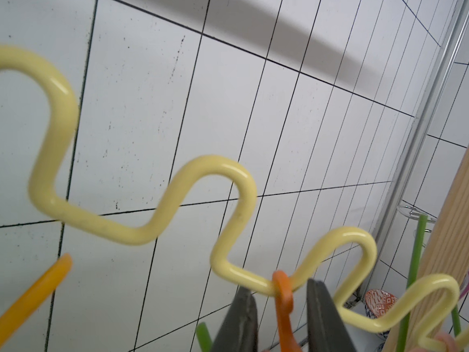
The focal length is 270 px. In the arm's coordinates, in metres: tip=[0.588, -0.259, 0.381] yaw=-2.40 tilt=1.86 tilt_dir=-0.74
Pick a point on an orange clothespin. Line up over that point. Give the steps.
Orange clothespin: pixel (284, 310)
Going straight down, the gripper lands at: (276, 293)
Offset right in the picture ≈ 0.003 m
Offset up in the picture ≈ -0.008 m
Picture right, in the arm's axes = (cos(yaw), sin(yaw)) = (cos(-2.40), sin(-2.40)) = (-0.737, -0.675)
Picture up, in the arm's axes = (-sin(yaw), cos(yaw)) = (0.675, -0.737)
Move = offset right × picture right + offset up × picture up = 0.003 × (-0.737, -0.675) + (-0.008) × (0.675, -0.737) = (-0.008, 0.004) m
Target = tip + move = (0.588, -0.259) + (-0.008, 0.004) = (0.580, -0.255) m
Distance to move = √((-0.008)² + 0.004²) = 0.009 m
Lined up before the move (within 0.02 m)? 0.009 < 0.02, so yes
